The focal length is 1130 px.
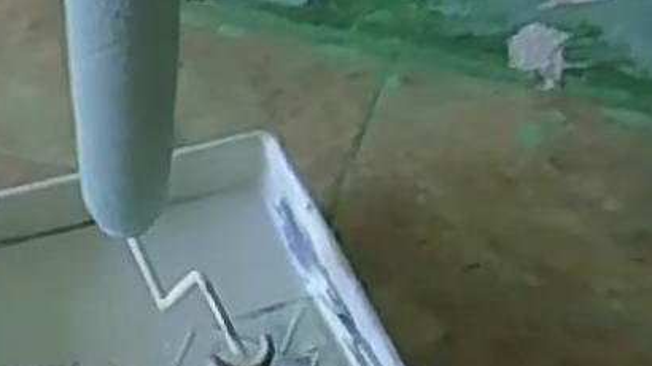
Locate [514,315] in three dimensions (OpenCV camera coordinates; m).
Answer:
(0.137, 0.098, 0.851)

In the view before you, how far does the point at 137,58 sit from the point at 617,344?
45.1cm

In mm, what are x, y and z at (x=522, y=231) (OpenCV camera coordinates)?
(151, 39, 910)

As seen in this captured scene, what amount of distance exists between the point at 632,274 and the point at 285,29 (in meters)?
0.377

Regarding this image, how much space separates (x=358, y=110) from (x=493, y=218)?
152 millimetres

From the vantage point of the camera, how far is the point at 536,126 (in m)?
0.975

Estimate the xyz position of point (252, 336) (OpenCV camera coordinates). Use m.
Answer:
(-0.051, 0.106, 0.779)

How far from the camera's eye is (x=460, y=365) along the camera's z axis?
808mm

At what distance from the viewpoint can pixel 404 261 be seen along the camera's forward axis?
87.1cm

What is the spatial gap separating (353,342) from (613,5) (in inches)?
15.56

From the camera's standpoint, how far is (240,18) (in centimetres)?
105.2

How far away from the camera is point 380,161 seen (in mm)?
938

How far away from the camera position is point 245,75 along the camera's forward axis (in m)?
1.003

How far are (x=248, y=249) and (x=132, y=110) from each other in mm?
266

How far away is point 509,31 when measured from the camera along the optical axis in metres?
1.015

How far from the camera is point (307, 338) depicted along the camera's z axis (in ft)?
2.551

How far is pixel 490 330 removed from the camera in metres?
0.830
